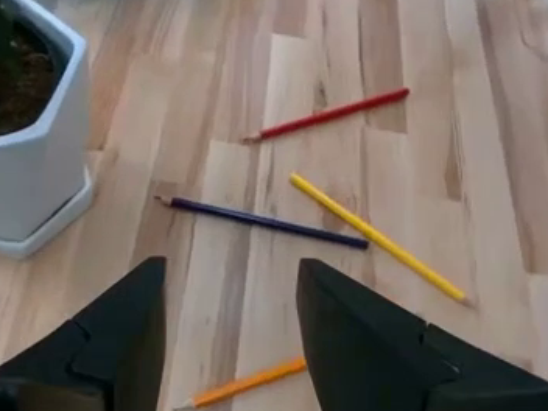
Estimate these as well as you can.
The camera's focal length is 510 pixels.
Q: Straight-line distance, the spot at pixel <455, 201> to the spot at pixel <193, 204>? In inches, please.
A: 8.9 in.
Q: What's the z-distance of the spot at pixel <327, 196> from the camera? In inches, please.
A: 17.2 in.
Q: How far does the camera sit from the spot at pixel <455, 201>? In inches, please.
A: 18.2 in.
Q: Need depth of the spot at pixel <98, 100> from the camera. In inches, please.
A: 17.3 in.
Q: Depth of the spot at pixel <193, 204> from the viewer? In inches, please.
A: 15.9 in.
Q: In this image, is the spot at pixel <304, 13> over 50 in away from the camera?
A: No.
